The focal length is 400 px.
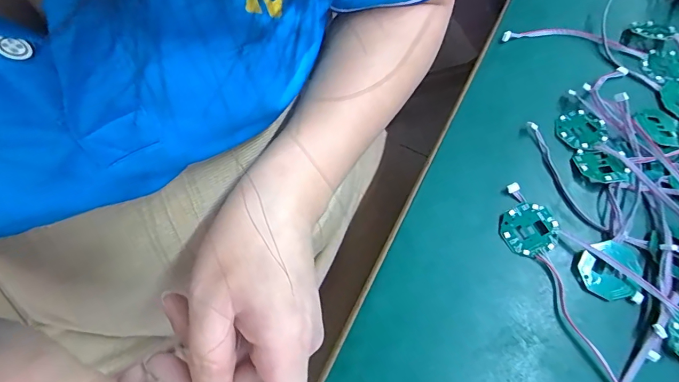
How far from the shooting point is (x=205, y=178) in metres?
0.23

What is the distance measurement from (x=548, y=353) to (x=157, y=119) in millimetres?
243

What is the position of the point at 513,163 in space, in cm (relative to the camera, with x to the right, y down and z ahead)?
(12.3, -1.9, 28.2)

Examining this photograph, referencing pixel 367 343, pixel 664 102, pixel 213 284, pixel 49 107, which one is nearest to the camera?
pixel 49 107

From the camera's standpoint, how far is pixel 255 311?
6.51 inches

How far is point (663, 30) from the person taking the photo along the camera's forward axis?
0.31m

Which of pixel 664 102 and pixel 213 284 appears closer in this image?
pixel 213 284

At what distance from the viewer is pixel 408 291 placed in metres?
0.25

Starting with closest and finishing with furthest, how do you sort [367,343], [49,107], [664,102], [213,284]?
[49,107] → [213,284] → [367,343] → [664,102]

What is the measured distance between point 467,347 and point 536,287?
0.190ft

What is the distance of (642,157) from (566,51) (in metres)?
0.11

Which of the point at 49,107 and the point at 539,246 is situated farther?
the point at 539,246

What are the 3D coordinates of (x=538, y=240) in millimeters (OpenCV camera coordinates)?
(128, 32, 256)

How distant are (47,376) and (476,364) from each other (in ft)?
0.69

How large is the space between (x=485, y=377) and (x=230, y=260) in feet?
0.54

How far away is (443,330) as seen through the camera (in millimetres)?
241

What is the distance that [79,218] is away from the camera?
22.7 centimetres

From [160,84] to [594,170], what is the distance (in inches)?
10.79

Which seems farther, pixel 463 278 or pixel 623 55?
pixel 623 55

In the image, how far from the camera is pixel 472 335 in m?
0.24

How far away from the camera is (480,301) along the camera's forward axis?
24.6cm

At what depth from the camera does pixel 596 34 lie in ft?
1.06

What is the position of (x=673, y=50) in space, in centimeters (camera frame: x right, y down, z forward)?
(26.1, -11.0, 31.1)
